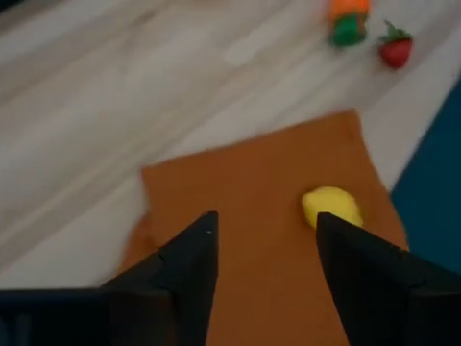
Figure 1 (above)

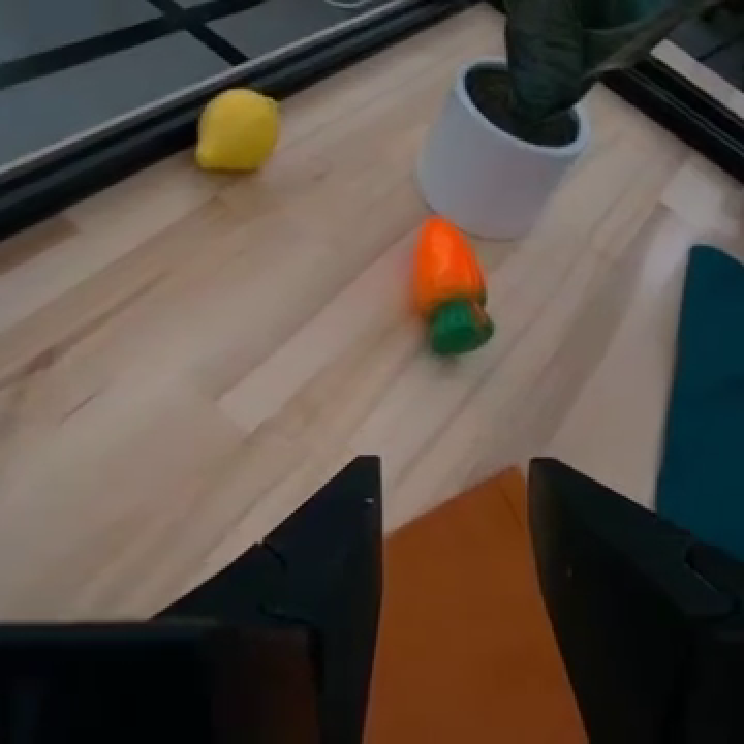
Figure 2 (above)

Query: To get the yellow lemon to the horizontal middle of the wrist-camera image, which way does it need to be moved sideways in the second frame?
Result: Right.
